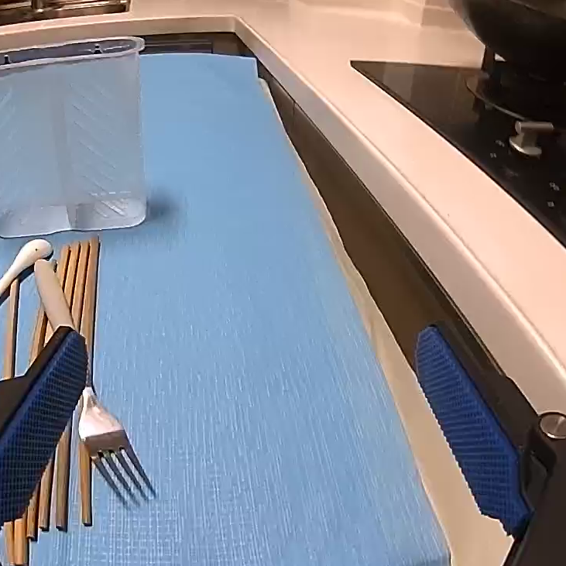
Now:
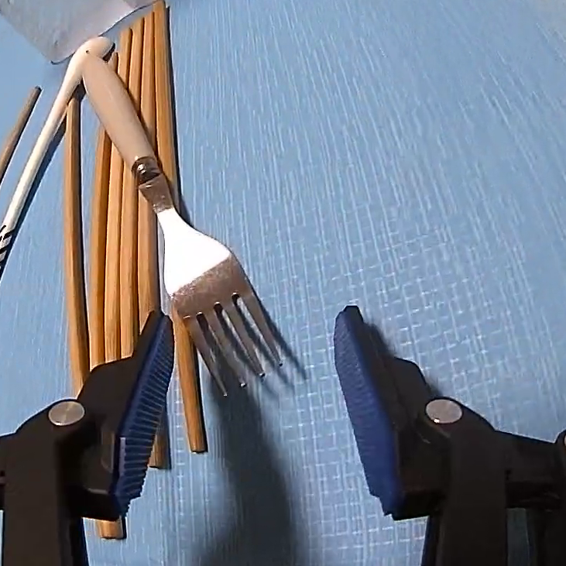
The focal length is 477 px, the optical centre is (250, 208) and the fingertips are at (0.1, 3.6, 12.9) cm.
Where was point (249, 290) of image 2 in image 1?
[129, 447]
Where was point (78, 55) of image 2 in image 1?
[28, 248]
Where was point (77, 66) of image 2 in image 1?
[26, 257]
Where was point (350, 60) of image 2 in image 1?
[210, 335]
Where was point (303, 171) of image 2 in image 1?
[170, 391]
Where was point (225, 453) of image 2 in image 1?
[104, 528]
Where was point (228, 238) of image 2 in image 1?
[120, 416]
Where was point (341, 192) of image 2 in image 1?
[190, 409]
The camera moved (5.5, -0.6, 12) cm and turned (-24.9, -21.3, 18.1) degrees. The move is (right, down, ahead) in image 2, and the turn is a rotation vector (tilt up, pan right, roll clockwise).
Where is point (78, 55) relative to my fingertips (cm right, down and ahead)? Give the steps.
In image 1: (28, 248)
Lens distortion: significant, but it mostly cancels in the depth
With the camera's turn undone = (28, 248) rotated by (24.9, 21.3, -18.1) degrees = (205, 79)
Shift in x = 205 - 78 = 127 px
Pixels from centre = 205 - 250 = -45 px
Depth = (focal length × move right - pixels from centre × move ahead) / shift = (477 × 5.5 - (-45) × 12) / 127 = (2623.5 - (-540)) / 127 = 3163.5 / 127 = 24.9 cm
Right of the camera ≈ -9.8 cm
Down from the camera ≈ -8.7 cm
From the fingertips = (right, down, depth) - fingertips = (-9.8, -8.7, 24.9) - (0.1, 3.6, 12.9) = (-9.9, -12.3, 12.0) cm
Is that point where the fingertips would close? no
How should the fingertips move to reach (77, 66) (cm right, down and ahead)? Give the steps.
In image 1: (26, 257)
Lens distortion: significant, but it mostly cancels in the depth
With the camera's turn undone = (26, 257) rotated by (24.9, 21.3, -18.1) degrees = (206, 87)
Shift in x = 206 - 77 = 129 px
Pixels from centre = 206 - 250 = -44 px
Depth = (focal length × move right - pixels from centre × move ahead) / shift = (477 × 5.5 - (-44) × 12) / 129 = (2623.5 - (-528)) / 129 = 3151.5 / 129 = 24.4 cm
Right of the camera ≈ -9.7 cm
Down from the camera ≈ -7.9 cm
From the fingertips = (right, down, depth) - fingertips = (-9.7, -7.9, 24.4) - (0.1, 3.6, 12.9) = (-9.8, -11.5, 11.5) cm
Is that point where the fingertips would close? no
